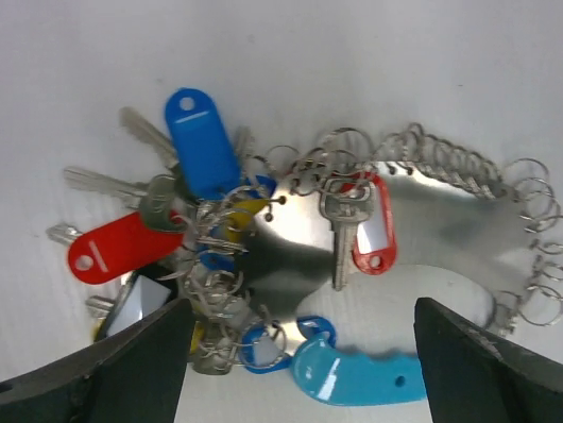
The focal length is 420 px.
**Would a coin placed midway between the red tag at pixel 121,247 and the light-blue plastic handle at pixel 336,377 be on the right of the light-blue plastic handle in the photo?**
no

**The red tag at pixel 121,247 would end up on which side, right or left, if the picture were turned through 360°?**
left

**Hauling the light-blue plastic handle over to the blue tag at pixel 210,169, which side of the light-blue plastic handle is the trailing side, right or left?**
right

